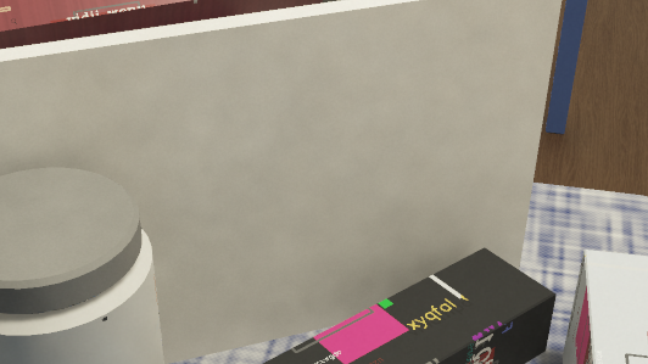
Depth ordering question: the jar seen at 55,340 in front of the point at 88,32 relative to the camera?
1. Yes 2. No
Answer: 1. Yes
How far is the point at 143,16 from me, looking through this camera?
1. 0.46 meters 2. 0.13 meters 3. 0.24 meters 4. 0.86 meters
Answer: 1. 0.46 meters
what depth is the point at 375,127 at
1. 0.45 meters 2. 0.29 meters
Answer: 1. 0.45 meters
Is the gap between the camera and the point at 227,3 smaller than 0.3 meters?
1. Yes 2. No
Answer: 2. No
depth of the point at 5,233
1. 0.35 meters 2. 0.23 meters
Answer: 1. 0.35 meters
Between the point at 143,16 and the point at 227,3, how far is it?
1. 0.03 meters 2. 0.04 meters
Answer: 2. 0.04 meters
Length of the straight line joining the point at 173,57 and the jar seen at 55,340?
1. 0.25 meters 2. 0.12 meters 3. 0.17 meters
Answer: 2. 0.12 meters
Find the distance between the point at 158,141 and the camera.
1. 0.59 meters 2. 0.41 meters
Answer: 2. 0.41 meters
